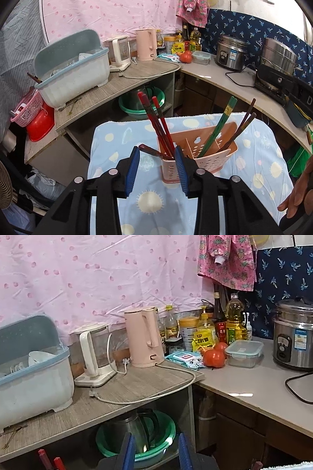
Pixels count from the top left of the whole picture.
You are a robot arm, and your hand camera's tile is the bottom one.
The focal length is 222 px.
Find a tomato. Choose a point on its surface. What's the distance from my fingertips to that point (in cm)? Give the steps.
Where the fingertips would meet: pixel (158, 446), depth ≈ 12.9 cm
Tomato: pixel (213, 357), depth ≈ 87.2 cm
Forward = object depth - fingertip depth = 87.2 - 12.9 = 74.3 cm
Right of the fingertips ≈ 23.0 cm
Down from the fingertips ≈ -15.0 cm
Straight-line distance = √(forward² + right² + down²) = √(74.3² + 23.0² + (-15.0)²) = 79.2 cm
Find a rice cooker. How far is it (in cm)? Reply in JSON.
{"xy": [301, 334], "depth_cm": 66.6}
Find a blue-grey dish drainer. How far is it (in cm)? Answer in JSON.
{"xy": [20, 378], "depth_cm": 55.3}
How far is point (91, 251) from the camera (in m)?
0.775
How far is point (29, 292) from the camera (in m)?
0.699
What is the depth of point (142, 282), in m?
0.964
